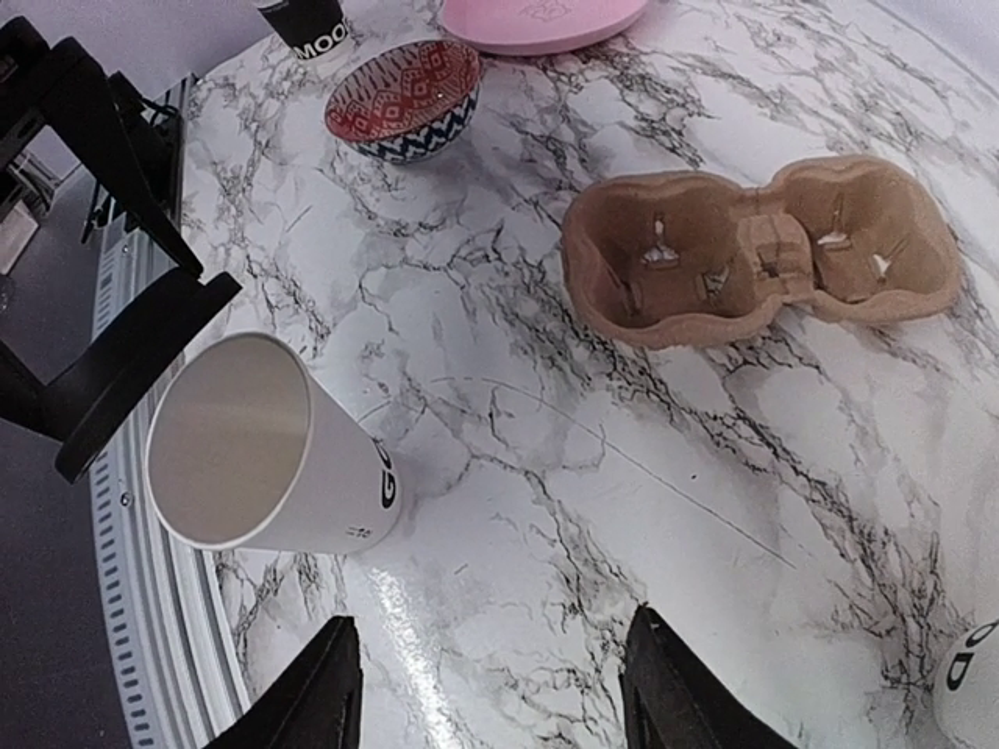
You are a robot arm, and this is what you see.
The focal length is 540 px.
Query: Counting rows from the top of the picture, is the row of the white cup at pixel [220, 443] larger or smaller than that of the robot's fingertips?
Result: Smaller.
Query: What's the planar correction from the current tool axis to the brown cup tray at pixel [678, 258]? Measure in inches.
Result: Right 4.3 in, up 0.7 in.
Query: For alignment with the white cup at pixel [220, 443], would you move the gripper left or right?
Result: Left.
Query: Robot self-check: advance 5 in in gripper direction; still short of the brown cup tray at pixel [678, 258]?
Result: Yes.
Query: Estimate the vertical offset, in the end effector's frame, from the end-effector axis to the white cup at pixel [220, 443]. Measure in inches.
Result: Down 1.4 in.
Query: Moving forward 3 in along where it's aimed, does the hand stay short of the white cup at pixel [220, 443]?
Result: Yes.
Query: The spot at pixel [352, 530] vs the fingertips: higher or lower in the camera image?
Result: Higher.
